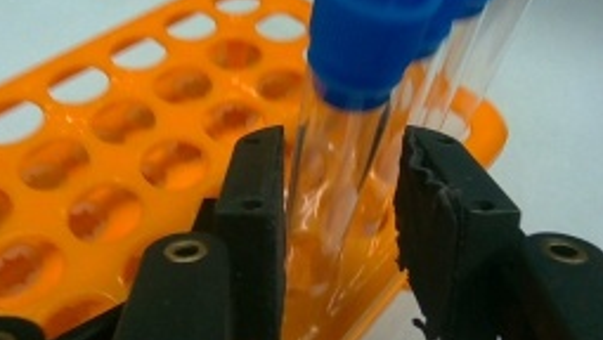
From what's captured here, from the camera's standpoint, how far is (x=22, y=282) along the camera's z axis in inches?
4.63

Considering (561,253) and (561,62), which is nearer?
(561,253)

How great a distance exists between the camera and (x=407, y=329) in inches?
6.59

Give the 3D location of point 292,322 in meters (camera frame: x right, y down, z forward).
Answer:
(-0.002, 0.035, 0.119)

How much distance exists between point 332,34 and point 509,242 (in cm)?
4.0

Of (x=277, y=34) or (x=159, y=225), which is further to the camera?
(x=277, y=34)

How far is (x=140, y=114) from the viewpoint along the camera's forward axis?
0.502ft

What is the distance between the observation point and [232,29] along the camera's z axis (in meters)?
0.180

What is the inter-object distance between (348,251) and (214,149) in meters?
0.049

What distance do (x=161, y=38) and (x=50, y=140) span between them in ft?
0.174

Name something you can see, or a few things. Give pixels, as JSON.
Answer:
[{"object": "blue-capped clear tubes", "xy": [362, 93]}]

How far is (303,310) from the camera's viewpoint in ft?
0.393

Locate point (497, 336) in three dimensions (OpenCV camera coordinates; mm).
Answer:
(30, 26, 80)

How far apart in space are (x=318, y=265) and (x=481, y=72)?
69 millimetres

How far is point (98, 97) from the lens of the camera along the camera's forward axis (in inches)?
6.01

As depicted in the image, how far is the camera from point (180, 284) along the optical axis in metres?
0.065

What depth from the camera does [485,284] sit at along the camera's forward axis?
0.254 ft

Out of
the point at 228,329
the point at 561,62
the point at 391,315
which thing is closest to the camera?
the point at 228,329
